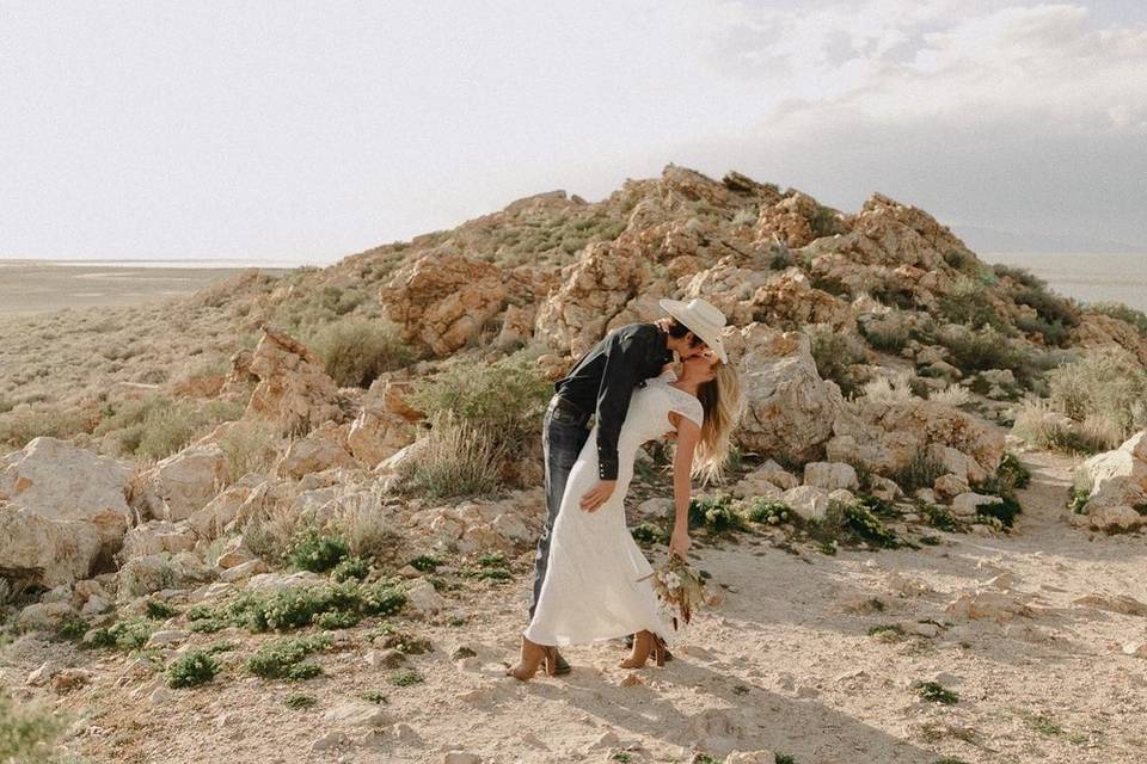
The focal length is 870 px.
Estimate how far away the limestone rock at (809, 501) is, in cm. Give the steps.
Edges: (783, 501), (829, 501)
Actual size ≈ 39.5 cm
Size in pixels = 829 - 783 = 46 px
Depth = focal length · actual size / size in pixels = 870 · 39.5 / 46 = 747.1 cm
